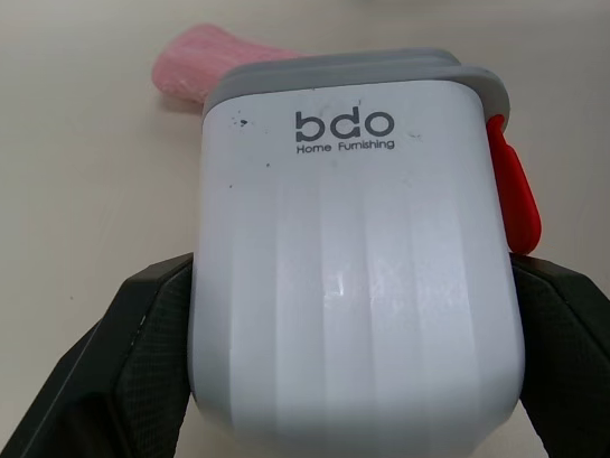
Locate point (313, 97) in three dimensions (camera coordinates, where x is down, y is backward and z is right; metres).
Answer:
(-0.027, -0.093, 0.002)

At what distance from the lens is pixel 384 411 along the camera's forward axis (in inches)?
2.60

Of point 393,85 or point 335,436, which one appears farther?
point 393,85

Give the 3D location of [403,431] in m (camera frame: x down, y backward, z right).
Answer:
(0.031, -0.066, 0.015)

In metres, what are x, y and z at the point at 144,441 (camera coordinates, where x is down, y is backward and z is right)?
(0.031, -0.063, -0.023)

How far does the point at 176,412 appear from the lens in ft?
0.250

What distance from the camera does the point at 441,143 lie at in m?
0.086

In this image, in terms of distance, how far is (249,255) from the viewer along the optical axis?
0.079 meters

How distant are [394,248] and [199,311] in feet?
0.119

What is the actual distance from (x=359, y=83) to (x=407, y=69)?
0.011 m

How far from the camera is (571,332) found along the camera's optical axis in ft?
0.217

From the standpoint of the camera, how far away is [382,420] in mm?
66

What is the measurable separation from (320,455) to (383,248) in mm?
35

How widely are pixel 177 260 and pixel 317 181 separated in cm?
3.5

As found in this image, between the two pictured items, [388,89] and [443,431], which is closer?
[443,431]

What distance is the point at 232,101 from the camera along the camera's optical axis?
9.7cm

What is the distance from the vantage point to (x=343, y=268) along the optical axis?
0.076 metres

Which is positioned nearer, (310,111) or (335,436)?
(335,436)

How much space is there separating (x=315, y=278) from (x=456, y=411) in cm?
3.0

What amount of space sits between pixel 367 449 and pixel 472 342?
2.4cm

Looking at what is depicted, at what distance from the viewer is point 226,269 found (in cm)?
7.9
